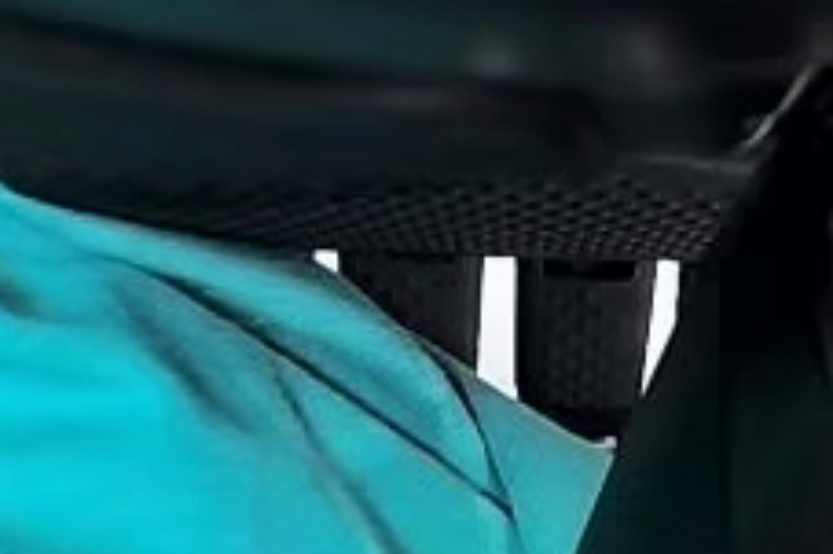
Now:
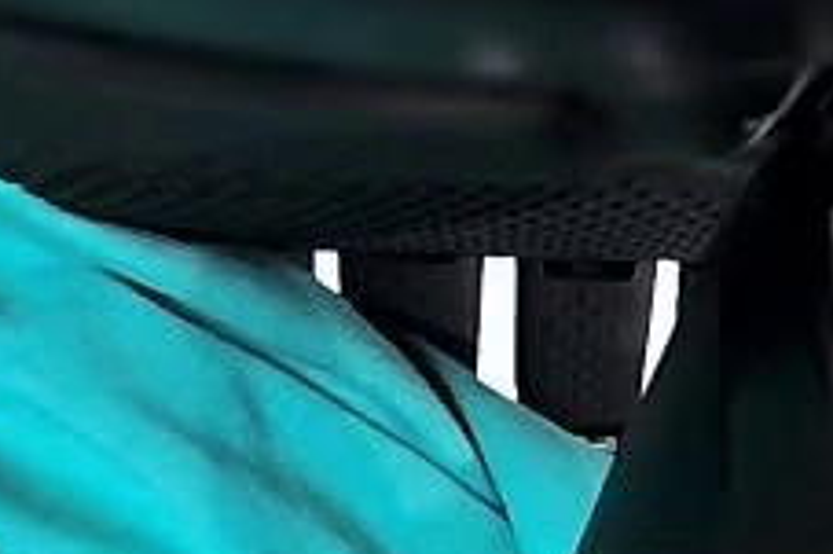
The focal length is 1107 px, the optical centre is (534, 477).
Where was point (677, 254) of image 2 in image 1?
on the gripper
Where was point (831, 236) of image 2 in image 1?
on the gripper
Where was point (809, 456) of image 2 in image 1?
on the gripper
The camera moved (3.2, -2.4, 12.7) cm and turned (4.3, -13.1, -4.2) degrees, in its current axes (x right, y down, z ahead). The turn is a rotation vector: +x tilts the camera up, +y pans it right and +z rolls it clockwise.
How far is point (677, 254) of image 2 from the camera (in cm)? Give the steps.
Same point in image 1: it moves with the camera, so can't triangulate
Depth ≈ 9.3 cm
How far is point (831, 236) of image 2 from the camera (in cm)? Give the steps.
Same point in image 1: it moves with the camera, so can't triangulate
Depth ≈ 6.2 cm
